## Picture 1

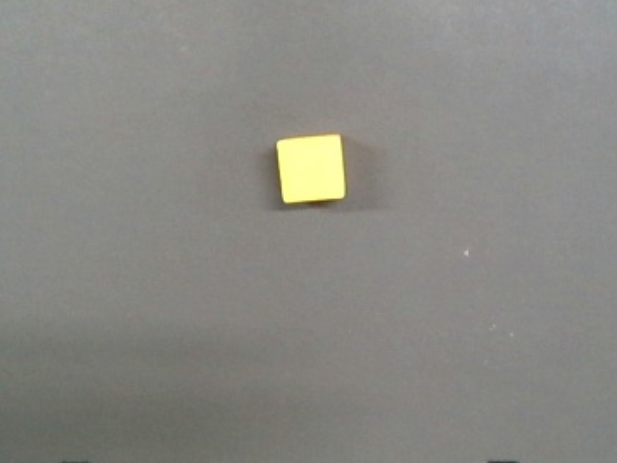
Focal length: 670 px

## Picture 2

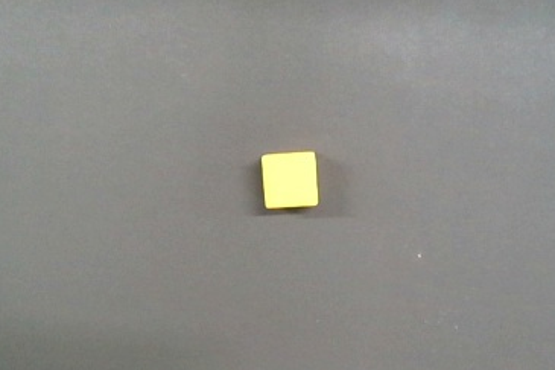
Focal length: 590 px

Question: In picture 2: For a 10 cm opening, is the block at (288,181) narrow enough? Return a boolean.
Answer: true

